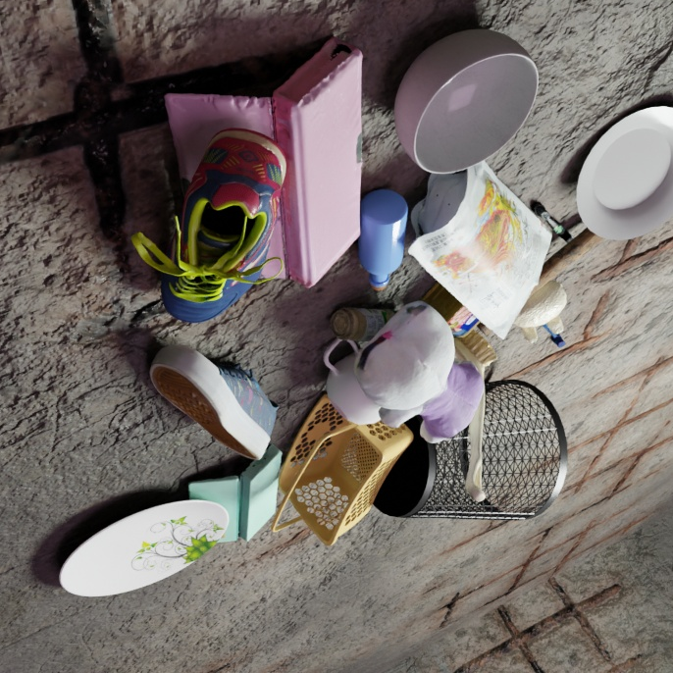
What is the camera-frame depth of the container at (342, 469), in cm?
119.9
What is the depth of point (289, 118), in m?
0.744
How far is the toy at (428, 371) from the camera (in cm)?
106.9
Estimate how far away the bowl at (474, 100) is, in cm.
80.4
